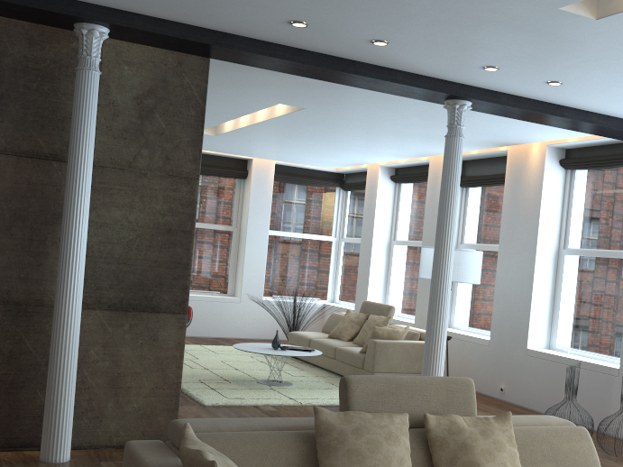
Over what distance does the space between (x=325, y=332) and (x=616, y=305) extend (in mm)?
4560

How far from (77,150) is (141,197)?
63 cm

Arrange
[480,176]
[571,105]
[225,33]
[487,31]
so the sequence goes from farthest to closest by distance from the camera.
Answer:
[480,176] → [571,105] → [225,33] → [487,31]

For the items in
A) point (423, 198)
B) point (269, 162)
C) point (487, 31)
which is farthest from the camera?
point (269, 162)

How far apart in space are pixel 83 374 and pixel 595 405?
511 cm

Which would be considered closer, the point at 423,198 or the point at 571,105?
the point at 571,105

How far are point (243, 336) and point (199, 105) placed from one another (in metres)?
7.83

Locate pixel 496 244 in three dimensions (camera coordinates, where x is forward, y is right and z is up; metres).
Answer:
(10.29, 2.40, -0.15)

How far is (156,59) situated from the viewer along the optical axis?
585cm

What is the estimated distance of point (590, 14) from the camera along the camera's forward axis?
14.8 feet

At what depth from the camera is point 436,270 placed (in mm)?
6564

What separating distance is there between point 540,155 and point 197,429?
6.59 meters

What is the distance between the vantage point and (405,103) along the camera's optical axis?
7.44m

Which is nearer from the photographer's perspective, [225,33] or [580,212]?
[225,33]

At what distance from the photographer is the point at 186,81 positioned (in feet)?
19.5

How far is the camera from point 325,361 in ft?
34.0

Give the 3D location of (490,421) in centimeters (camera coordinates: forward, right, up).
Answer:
(408, 93, -98)

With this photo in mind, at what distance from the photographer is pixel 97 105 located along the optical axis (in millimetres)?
5683

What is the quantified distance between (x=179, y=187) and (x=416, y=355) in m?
4.53

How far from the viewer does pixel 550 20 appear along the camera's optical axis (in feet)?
15.2

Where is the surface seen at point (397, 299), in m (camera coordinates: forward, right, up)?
(12.36, 1.33, -1.03)

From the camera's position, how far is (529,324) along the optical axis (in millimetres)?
9011

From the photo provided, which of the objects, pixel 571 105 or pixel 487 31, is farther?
pixel 571 105
